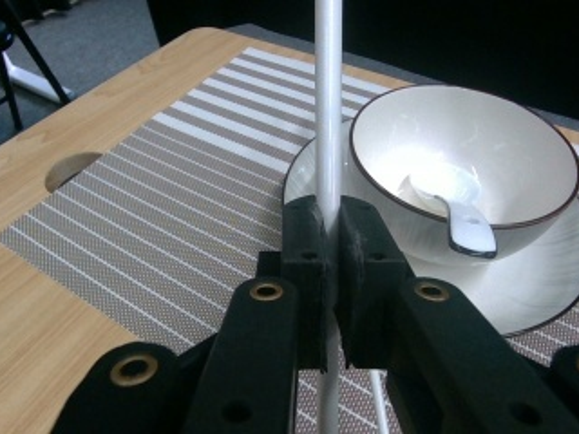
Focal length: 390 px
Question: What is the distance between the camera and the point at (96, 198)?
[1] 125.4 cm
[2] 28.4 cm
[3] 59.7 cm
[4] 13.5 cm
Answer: [2] 28.4 cm

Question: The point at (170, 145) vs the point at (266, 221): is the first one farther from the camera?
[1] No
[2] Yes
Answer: [2] Yes

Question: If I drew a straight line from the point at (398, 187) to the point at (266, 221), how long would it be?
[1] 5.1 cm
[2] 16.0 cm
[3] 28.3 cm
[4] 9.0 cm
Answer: [4] 9.0 cm

